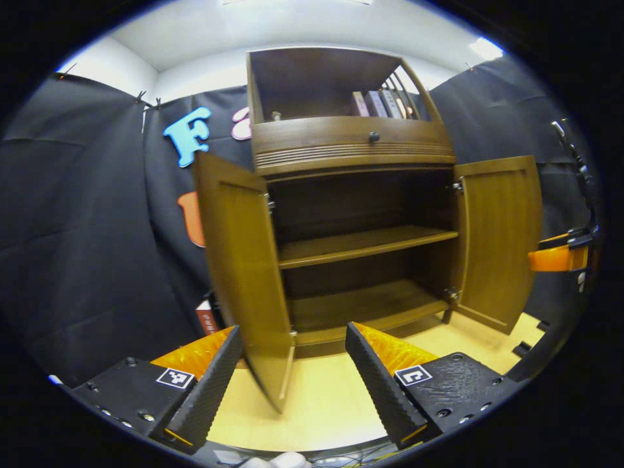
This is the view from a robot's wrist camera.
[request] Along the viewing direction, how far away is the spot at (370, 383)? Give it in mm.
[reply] 83 millimeters or so.
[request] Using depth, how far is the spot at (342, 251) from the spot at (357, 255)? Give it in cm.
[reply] Somewhere around 4.2 centimeters.
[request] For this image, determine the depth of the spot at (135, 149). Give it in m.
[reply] I'd estimate 0.624 meters.
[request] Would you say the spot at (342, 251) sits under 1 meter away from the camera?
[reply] yes
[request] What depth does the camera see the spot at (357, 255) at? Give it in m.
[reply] Around 0.470 meters.
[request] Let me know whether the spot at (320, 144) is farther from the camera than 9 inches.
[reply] yes
